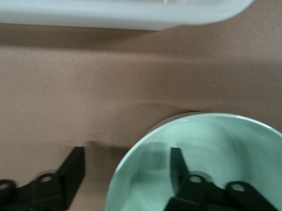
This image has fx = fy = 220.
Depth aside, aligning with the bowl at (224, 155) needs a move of 7.2 centimetres to the right and 0.9 centimetres up.
